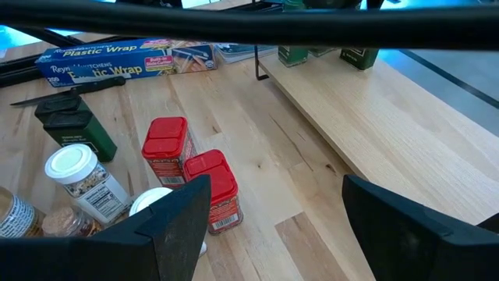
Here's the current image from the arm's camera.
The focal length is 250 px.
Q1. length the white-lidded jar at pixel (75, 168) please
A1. 4.2 in.

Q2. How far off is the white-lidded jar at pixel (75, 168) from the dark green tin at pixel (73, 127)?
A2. 4.3 in.

